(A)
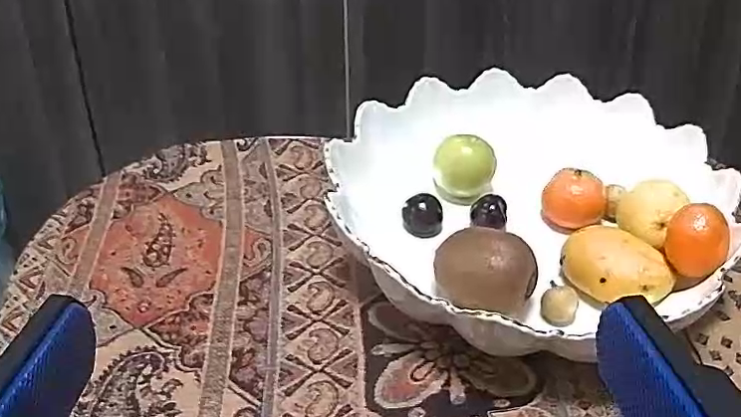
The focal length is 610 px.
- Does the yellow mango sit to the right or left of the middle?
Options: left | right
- right
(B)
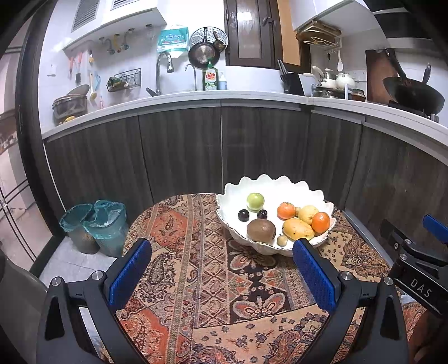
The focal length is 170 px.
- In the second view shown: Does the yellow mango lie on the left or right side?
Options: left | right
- right
